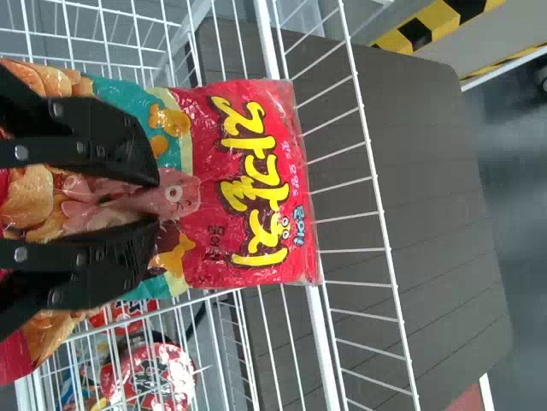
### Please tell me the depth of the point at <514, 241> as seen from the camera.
274.0 centimeters, roughly.

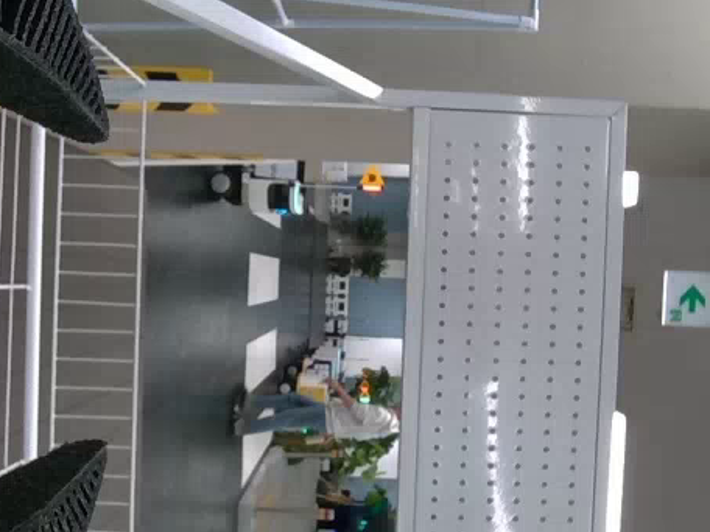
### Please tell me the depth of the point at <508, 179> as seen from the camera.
55.2 centimeters, roughly.

